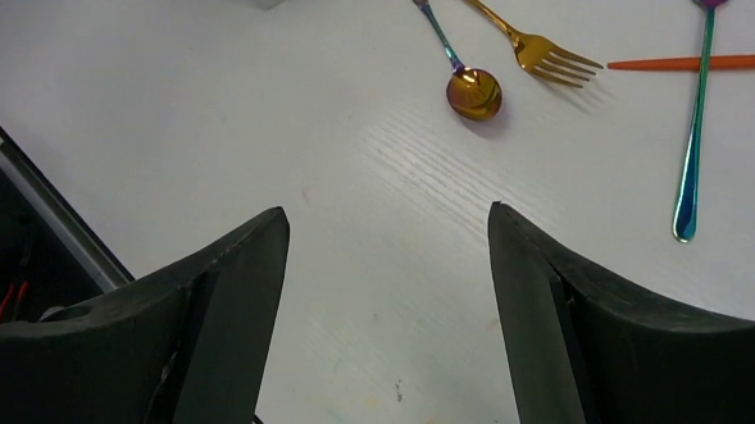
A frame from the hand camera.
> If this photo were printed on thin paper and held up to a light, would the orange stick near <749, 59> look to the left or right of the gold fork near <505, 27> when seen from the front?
Right
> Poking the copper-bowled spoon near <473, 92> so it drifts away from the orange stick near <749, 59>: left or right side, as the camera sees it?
Right
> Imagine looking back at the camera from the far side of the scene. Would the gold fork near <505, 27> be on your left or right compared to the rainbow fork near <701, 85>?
Right
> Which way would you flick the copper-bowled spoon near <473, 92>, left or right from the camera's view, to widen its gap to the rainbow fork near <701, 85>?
Left
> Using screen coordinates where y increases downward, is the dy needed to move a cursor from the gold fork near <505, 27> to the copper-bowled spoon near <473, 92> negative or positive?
Positive
